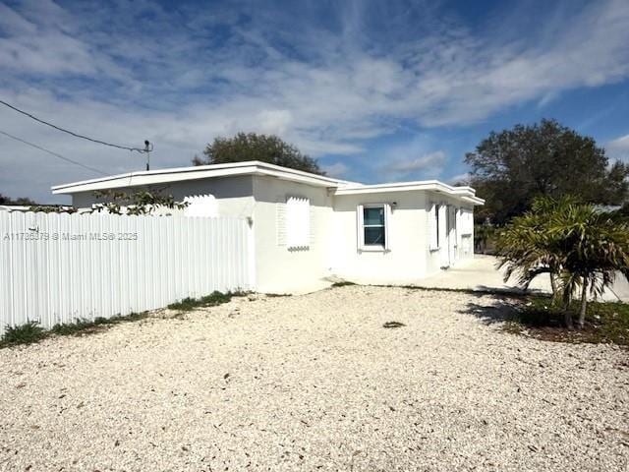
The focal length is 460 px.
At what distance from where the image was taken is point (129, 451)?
335 centimetres

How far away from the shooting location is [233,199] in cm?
1085

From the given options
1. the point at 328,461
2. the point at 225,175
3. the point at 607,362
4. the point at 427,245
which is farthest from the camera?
the point at 427,245

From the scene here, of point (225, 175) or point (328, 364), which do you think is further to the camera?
point (225, 175)

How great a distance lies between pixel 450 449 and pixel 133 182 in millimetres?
11730

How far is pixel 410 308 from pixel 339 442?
220 inches

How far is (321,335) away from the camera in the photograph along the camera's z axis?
22.1ft

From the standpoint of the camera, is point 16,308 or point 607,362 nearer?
point 607,362

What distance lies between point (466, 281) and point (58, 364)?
32.6 ft

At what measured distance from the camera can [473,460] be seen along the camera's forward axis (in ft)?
10.3

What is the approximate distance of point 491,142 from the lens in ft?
121

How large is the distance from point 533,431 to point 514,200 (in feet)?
110

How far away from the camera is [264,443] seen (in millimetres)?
3424

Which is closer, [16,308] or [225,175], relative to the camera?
[16,308]

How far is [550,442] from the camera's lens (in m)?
3.36

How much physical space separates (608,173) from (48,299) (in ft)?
120

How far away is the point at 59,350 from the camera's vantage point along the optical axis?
6.02 m

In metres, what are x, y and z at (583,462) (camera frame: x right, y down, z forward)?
(1.81, 1.53, 3.07)

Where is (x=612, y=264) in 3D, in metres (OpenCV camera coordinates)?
(4.03, 0.38, 6.16)

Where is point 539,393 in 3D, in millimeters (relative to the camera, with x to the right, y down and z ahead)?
(2116, 1487, 4293)

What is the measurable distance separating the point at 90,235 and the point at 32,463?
489cm

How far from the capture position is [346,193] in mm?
13734

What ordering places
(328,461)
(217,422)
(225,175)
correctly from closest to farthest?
(328,461) → (217,422) → (225,175)
